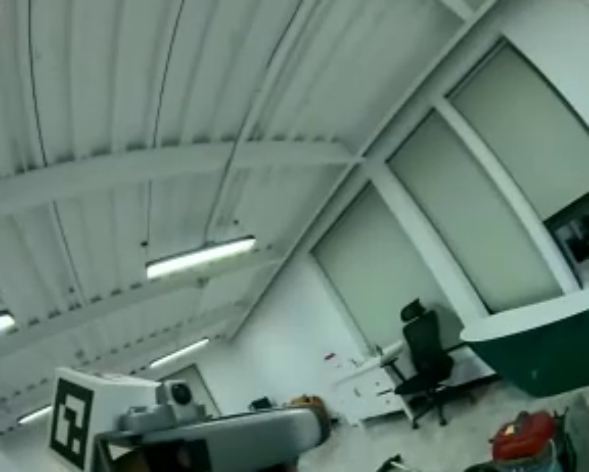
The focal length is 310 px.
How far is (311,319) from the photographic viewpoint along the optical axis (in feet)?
14.988

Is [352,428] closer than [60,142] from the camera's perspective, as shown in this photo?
No

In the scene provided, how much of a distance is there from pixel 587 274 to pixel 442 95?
2.005 m

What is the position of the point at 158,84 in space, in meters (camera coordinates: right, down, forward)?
(-0.799, -0.935, 1.836)

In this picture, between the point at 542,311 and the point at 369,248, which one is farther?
the point at 369,248

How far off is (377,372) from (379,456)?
958mm

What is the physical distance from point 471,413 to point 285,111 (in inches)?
116.45

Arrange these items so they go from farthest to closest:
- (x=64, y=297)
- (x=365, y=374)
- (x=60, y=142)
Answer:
(x=365, y=374) > (x=64, y=297) > (x=60, y=142)

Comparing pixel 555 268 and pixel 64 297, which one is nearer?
pixel 555 268

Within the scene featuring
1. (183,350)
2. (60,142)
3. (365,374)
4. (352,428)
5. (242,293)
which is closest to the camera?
(60,142)

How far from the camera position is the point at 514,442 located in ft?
2.689

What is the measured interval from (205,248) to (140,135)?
125.3 centimetres

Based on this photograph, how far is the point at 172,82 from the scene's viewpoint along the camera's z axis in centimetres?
187.5

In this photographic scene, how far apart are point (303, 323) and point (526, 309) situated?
10.698 ft

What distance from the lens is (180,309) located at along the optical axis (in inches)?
179.00

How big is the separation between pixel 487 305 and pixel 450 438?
140.7 centimetres

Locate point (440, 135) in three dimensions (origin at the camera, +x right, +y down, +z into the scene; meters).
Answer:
(1.360, -1.017, 2.894)

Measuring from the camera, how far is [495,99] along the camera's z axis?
8.030 feet

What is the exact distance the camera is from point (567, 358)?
147.6 cm

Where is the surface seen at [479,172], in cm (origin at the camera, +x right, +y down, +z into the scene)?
(163.9, -65.4, 264.2)

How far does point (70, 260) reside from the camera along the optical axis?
2.445 meters

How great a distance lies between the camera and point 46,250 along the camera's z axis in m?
2.196

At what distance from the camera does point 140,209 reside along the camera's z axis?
2.546 m
